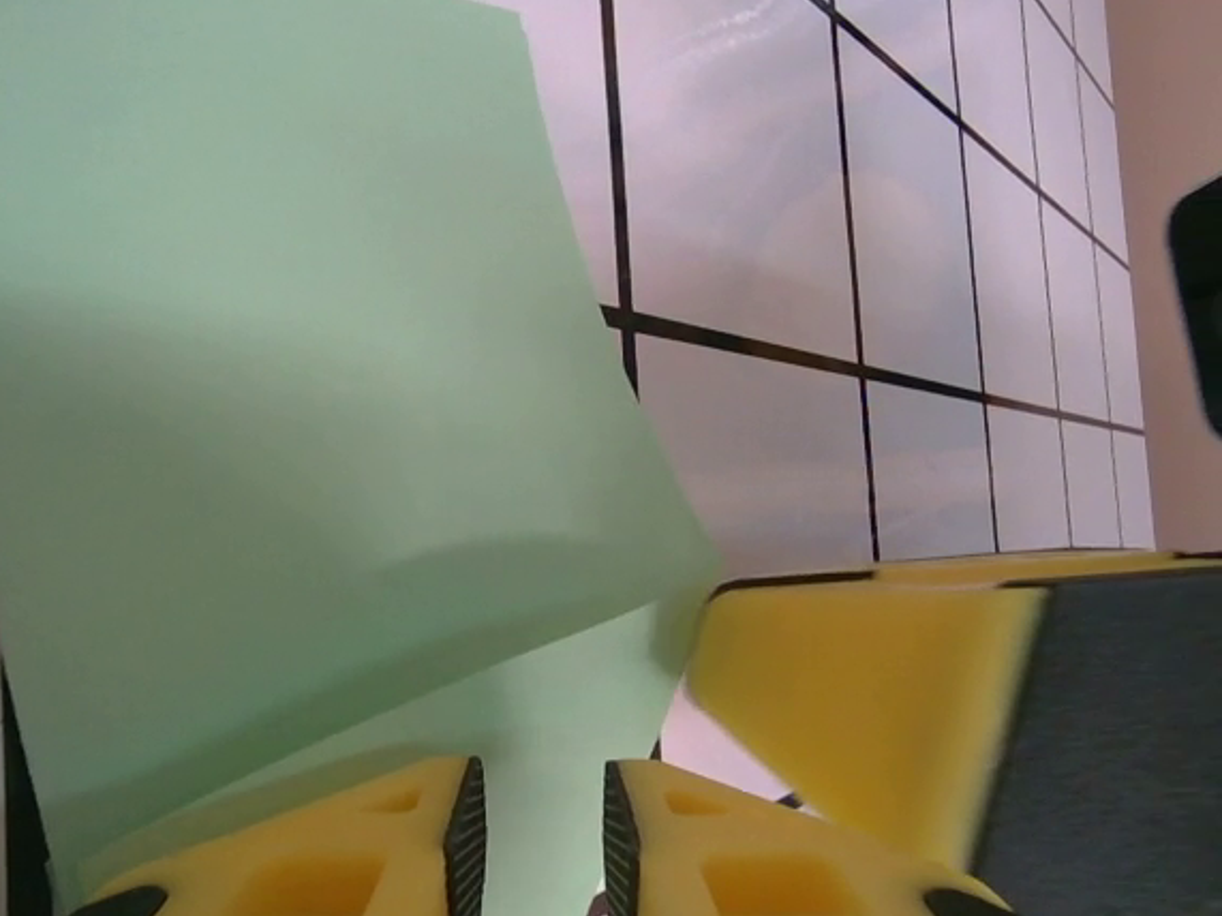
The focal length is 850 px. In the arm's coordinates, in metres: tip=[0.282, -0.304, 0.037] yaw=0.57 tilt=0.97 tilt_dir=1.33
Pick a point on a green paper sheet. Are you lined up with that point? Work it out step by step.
Green paper sheet: at (311, 456)
Spot straight below the gripper: (392, 764)
Offset right in the image ≈ -0.014 m
Offset up in the image ≈ 0.040 m
Image right, in the arm's axes = (cos(yaw), sin(yaw)) = (cos(0.57), sin(0.57)) = (0.842, 0.540)
Image up, in the arm's axes = (-sin(yaw), cos(yaw)) = (-0.540, 0.842)
Move = offset right × image right + offset up × image up = -0.014 × (0.842, 0.540) + 0.040 × (-0.540, 0.842) = (-0.033, 0.026) m
Target = tip + move = (0.282, -0.304) + (-0.033, 0.026) = (0.249, -0.278) m
Distance to move = √((-0.033)² + 0.026²) = 0.042 m
Lined up (within 0.02 m)? 0.042 ≥ 0.02, so no
